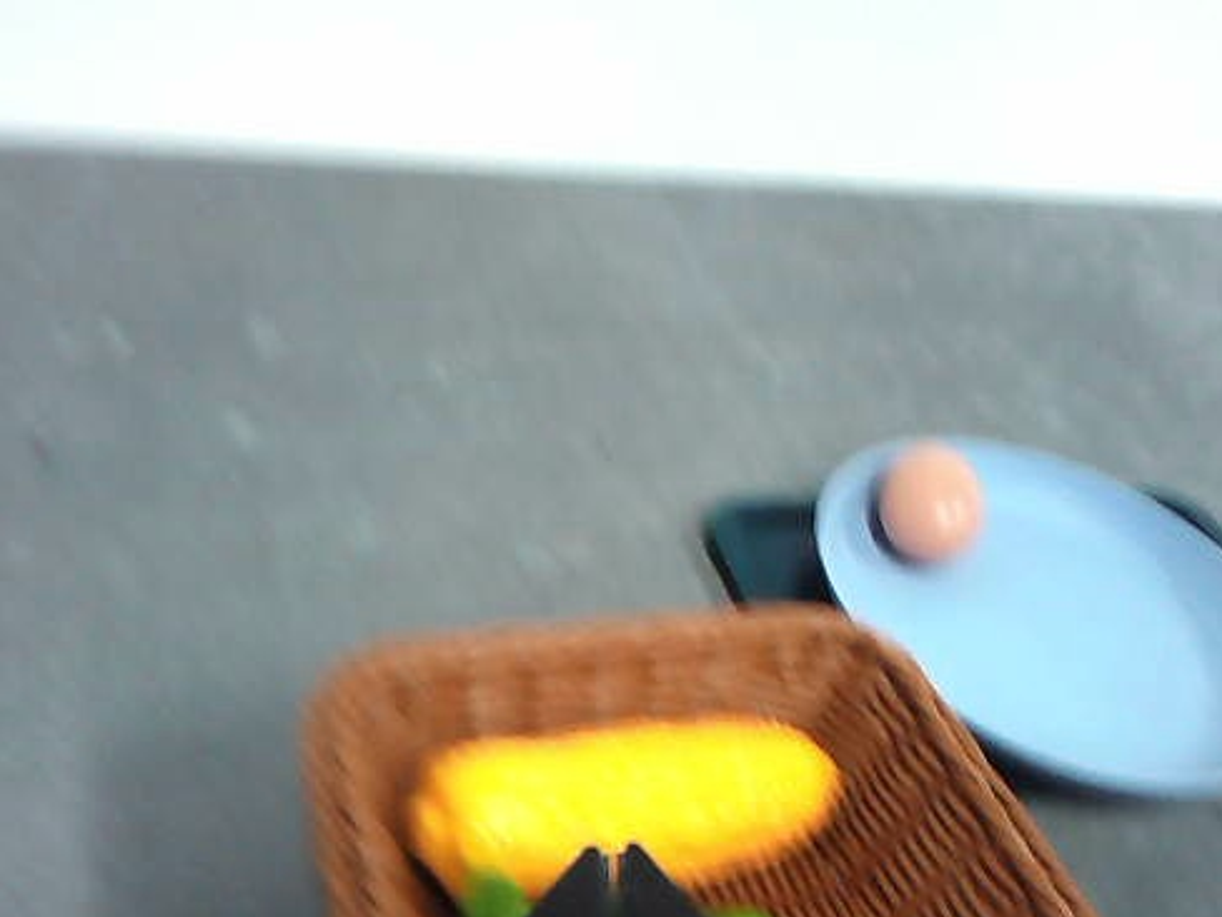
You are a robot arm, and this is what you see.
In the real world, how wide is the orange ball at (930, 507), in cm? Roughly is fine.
5
